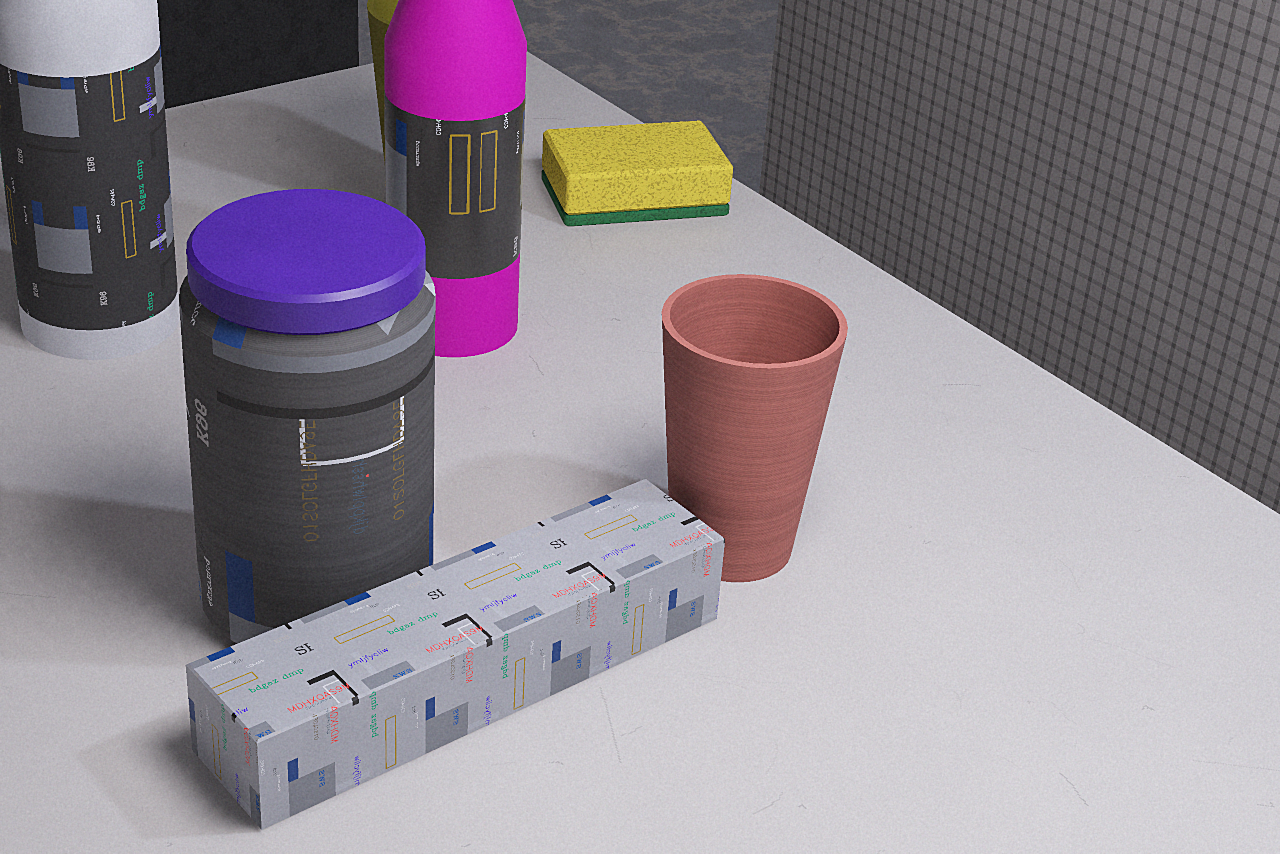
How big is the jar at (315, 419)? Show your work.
True size ≈ 14.5 cm
Edges: (299, 189), (328, 606)
Size in the image = √((328 - 299)² + (606 - 189)²) = 418 px
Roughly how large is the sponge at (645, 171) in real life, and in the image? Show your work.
True size ≈ 9.9 cm
Edges: (541, 178), (732, 167)
Size in the image = √((732 - 541)² + (178 - 167)²) = 191 px
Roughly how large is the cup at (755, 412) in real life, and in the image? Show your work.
True size ≈ 11.7 cm
Edges: (755, 275), (755, 580)
Size in the image = 580 - 275 = 305 px
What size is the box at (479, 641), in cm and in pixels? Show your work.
True size ≈ 20.0 cm
Edges: (199, 757), (724, 541)
Size in the image = √((724 - 199)² + (757 - 541)²) = 568 px
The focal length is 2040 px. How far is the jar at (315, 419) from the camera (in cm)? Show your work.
Depth = focal length · true size / size in the image = 2040 · 14.5 / 418 = 70.8 cm
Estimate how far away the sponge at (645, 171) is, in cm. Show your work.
Depth = focal length · true size / size in the image = 2040 · 9.9 / 191 = 105.7 cm
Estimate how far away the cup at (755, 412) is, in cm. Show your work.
Depth = focal length · true size / size in the image = 2040 · 11.7 / 305 = 78.3 cm
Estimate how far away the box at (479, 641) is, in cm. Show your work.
Depth = focal length · true size / size in the image = 2040 · 20.0 / 568 = 71.8 cm
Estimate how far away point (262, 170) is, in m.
1.056
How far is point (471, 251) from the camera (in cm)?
88.5
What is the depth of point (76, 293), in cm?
87.4
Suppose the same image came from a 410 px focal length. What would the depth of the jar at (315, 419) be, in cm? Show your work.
Depth = focal length · true size / size in the image = 410 · 14.5 / 418 = 14.2 cm
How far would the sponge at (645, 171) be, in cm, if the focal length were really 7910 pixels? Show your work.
Depth = focal length · true size / size in the image = 7910 · 9.9 / 191 = 410.0 cm
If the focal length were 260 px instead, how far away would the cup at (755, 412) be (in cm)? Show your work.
Depth = focal length · true size / size in the image = 260 · 11.7 / 305 = 10.0 cm
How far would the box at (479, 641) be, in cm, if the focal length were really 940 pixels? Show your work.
Depth = focal length · true size / size in the image = 940 · 20.0 / 568 = 33.1 cm
